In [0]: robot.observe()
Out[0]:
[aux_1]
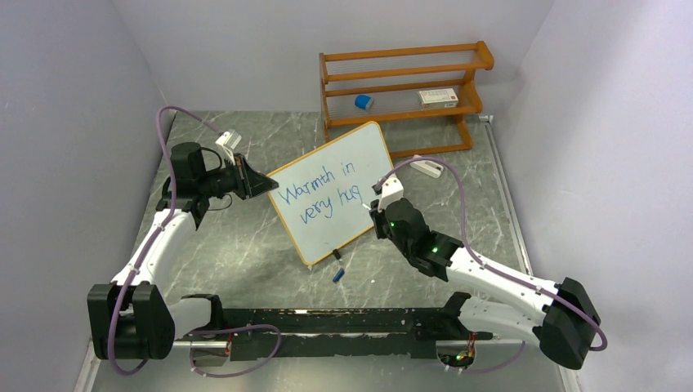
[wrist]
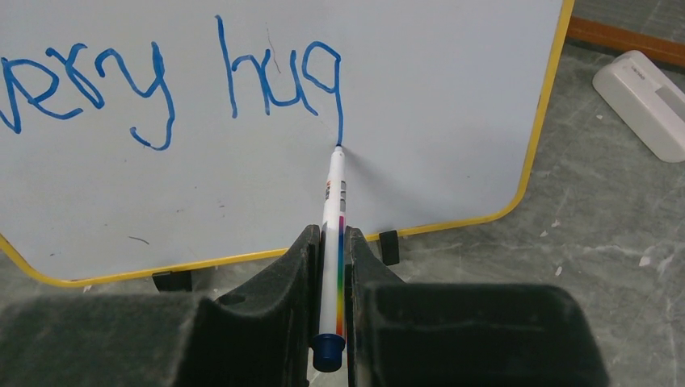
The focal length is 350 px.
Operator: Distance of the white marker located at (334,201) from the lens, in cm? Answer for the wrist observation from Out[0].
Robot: Roughly 15.8 centimeters
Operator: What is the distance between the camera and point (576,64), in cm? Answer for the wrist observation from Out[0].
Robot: Roughly 33.7 centimeters
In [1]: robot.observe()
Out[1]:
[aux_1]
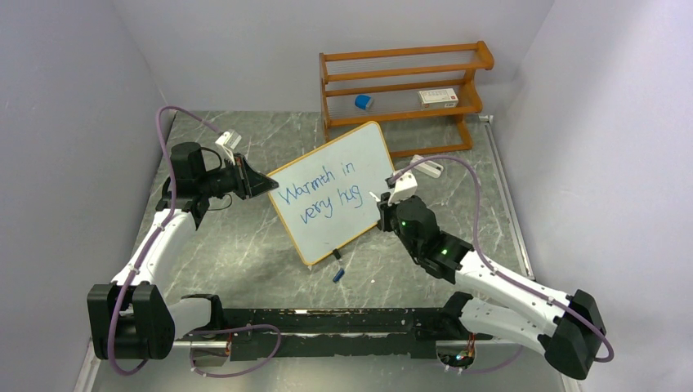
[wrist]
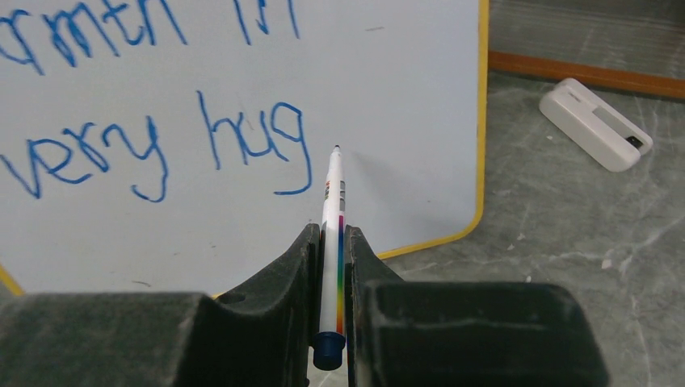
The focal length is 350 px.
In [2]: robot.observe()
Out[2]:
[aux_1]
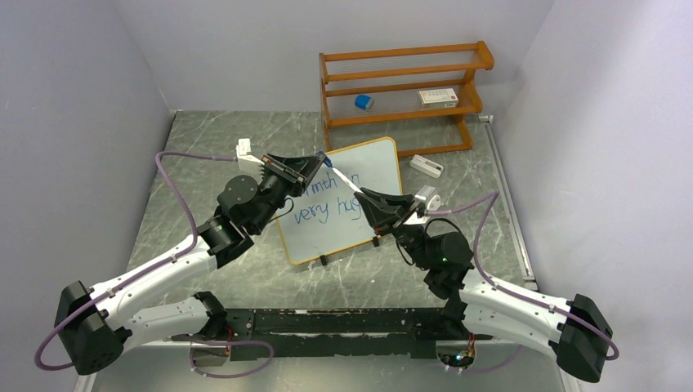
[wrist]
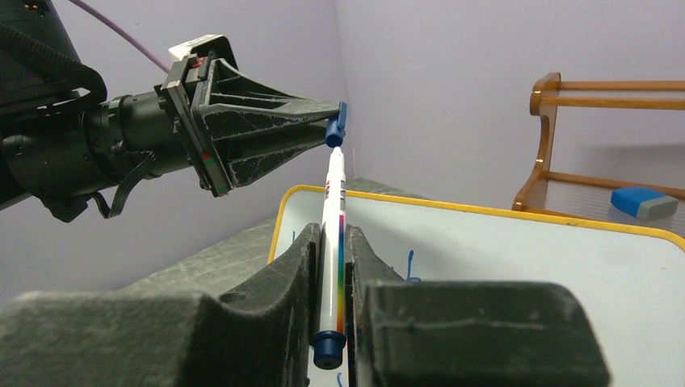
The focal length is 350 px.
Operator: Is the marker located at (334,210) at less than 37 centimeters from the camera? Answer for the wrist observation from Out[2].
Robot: Yep
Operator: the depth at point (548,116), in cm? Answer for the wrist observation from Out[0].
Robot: Roughly 32.1 centimeters
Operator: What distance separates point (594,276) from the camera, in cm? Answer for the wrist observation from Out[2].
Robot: Roughly 24.6 centimeters
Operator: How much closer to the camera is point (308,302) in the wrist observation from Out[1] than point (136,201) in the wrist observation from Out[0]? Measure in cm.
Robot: 11.2 centimeters
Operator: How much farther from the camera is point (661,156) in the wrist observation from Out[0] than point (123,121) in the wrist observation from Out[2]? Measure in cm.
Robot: 8.6 centimeters
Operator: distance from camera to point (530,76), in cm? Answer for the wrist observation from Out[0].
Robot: Roughly 19.1 centimeters
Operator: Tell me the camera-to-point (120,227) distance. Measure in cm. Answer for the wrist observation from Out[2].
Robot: Roughly 66.6 centimeters
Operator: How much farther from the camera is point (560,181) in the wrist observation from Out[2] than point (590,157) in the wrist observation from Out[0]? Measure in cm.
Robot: 20.3 centimeters
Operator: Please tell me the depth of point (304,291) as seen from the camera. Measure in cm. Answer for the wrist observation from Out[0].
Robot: Roughly 9.4 centimeters
